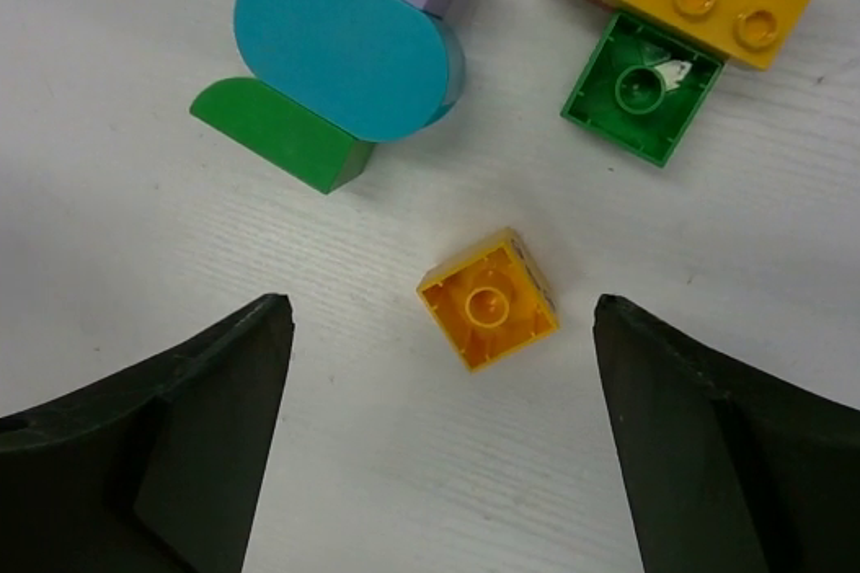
If this image were split down the middle into two tiles, which tile would lack the green lego @ x=258, y=116, left or right?
=> right
Is it untrue that the green lego @ x=258, y=116 is not left of the small orange lego @ x=487, y=296?
=> yes
If the picture were mirrored top-to-bottom, would the rounded teal lego @ x=374, y=66 then sit nearer the top edge than the small orange lego @ x=487, y=296?
=> no
Ranking the objects by how close they appear to the image's bottom edge, closest first, does the small orange lego @ x=487, y=296 rank above the rounded teal lego @ x=374, y=66?
=> yes
